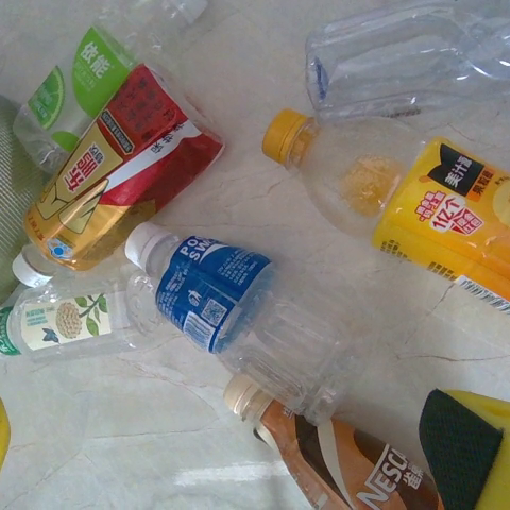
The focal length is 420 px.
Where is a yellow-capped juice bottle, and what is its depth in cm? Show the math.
Position in the image: (430, 204)
Edge pixels: (397, 256), (454, 144)
Span in pixels = sqrt((454 - 397)^2 + (256 - 144)^2) = 126 px
Actual span: about 5.8 cm
Depth = focal length * actual span / span in pixels = 420 * 5.8 / 126 = 19.3 cm
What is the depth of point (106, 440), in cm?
33.4
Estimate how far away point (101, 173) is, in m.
0.258
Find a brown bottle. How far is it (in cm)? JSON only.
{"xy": [343, 468], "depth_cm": 21.5}
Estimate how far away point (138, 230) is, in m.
0.273
